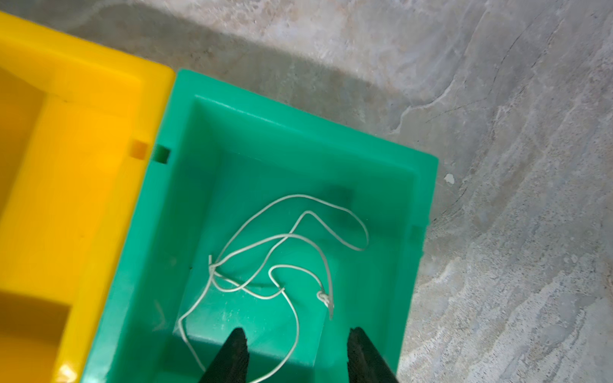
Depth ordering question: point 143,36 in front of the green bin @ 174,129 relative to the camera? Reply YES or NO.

NO

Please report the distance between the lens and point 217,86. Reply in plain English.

That's 4.1 inches.

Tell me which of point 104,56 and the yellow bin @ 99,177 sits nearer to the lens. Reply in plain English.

Looks like point 104,56.

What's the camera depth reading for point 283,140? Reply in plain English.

Estimated at 4.8 inches.

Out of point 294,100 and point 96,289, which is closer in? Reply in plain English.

The nearer one is point 96,289.

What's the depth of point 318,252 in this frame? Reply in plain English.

Close to 7.2 inches.

